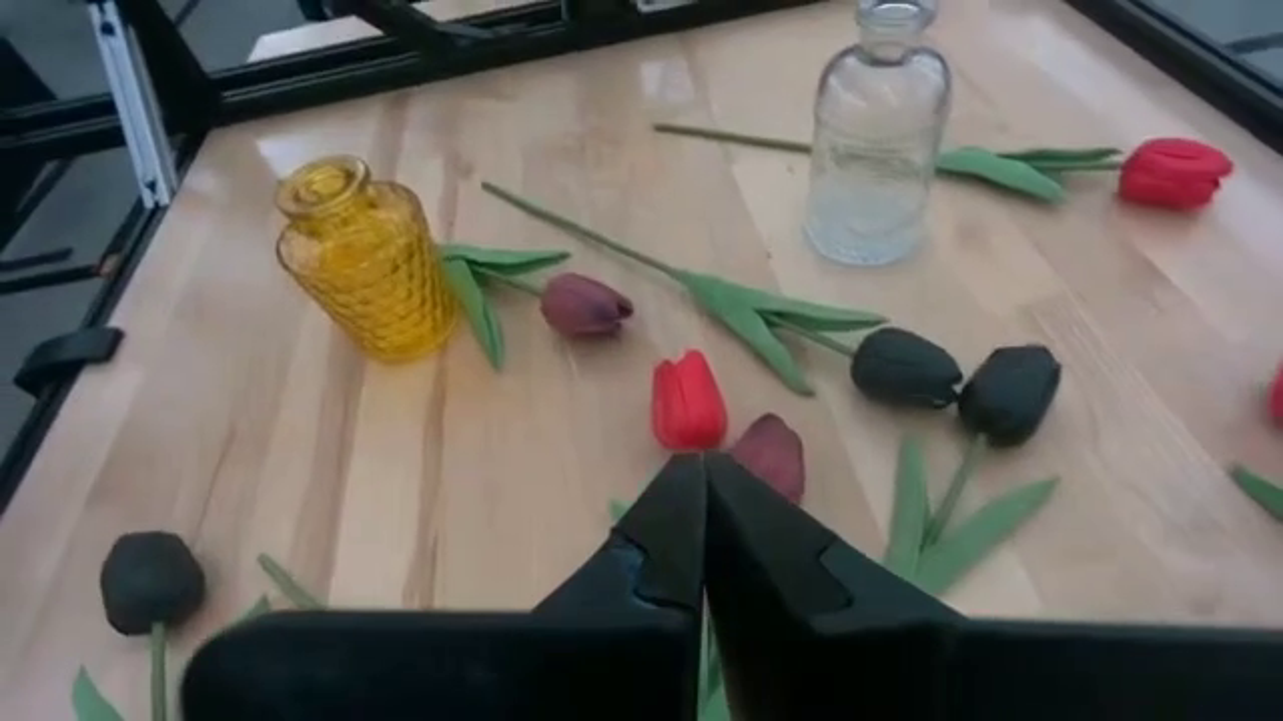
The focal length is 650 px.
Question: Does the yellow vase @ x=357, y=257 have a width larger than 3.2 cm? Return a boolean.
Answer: True

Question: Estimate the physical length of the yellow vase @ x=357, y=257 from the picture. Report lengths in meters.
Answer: About 0.108 m

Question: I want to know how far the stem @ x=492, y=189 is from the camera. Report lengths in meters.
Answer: About 0.443 m

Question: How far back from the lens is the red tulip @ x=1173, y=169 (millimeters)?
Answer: About 338 mm

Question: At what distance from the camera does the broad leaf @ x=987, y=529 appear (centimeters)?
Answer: About 25.1 cm

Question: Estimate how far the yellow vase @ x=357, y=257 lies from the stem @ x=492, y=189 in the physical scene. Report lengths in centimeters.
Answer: About 15.8 cm

